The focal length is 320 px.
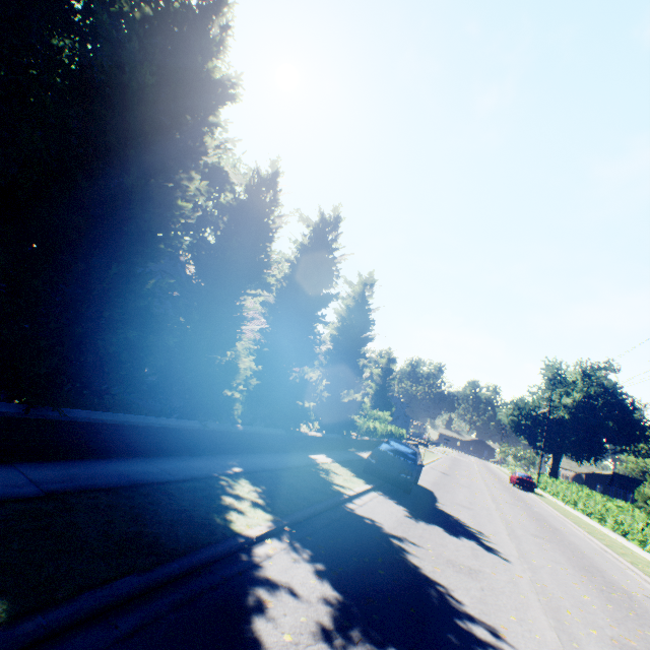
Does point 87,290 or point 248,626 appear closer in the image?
point 248,626

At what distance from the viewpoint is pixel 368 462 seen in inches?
496

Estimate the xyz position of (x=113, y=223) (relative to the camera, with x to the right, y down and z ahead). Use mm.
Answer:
(-3909, -1866, 6000)

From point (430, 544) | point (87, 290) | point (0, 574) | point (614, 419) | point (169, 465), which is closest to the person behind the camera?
point (0, 574)

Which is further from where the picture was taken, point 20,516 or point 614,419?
point 614,419

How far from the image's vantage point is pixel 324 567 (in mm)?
4965

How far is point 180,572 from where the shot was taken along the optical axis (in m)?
3.69

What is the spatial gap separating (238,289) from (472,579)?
8827 mm

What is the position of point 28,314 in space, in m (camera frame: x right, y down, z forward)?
(-5.03, -0.18, 5.52)

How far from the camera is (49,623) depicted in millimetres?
2527

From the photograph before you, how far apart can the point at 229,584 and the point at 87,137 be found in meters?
7.41

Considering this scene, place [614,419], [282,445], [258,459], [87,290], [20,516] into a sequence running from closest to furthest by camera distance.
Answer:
[20,516] < [87,290] < [258,459] < [282,445] < [614,419]

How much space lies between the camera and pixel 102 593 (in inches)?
117

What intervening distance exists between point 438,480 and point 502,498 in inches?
211

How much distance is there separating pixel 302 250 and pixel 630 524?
82.1 ft

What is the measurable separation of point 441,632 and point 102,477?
5447mm

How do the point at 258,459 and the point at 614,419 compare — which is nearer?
the point at 258,459

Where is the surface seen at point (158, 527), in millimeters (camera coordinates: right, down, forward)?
(-2217, 2706, 4340)

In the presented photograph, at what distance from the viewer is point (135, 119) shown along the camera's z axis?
645 cm

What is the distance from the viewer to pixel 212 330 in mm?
9320

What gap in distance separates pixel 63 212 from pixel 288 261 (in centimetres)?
919

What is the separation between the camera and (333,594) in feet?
14.2

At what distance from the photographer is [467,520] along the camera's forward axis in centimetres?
1123
